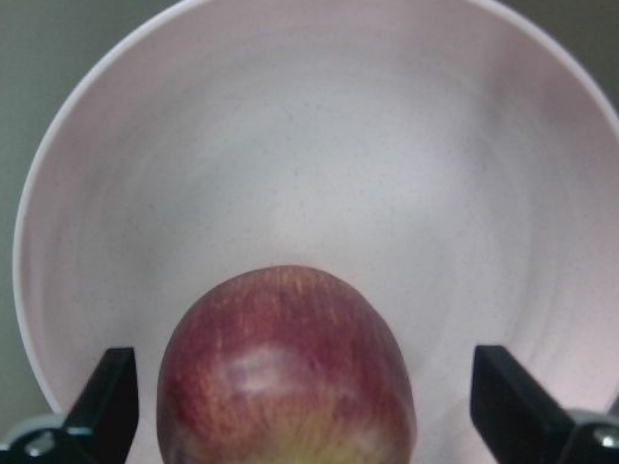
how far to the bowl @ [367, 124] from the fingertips 7.8 centimeters.
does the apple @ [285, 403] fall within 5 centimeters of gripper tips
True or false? True.
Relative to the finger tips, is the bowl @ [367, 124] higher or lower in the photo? Higher.
